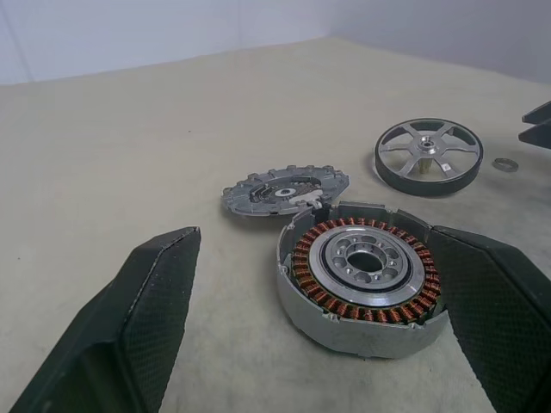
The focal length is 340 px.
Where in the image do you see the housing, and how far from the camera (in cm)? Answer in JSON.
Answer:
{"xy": [362, 272], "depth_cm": 13.5}

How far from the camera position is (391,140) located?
9.81 inches

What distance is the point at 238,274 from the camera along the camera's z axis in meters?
0.161

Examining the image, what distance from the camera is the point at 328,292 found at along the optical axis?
129mm

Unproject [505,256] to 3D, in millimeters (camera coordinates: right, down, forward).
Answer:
(49, 10, 72)

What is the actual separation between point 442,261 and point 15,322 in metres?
0.160

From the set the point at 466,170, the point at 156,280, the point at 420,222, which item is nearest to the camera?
the point at 156,280

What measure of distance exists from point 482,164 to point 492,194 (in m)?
0.040

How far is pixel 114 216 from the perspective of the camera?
0.197 m

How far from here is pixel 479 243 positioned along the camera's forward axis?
0.077 meters

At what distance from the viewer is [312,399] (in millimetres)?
114

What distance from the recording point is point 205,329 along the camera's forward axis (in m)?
0.135

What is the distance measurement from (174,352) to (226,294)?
7.0cm

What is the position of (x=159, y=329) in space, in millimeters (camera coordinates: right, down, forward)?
(-24, 25, 70)

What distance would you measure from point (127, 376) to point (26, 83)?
1.630 feet

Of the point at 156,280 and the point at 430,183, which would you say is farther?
the point at 430,183

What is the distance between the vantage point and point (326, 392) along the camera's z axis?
11.6 cm

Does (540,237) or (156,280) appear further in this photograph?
(540,237)
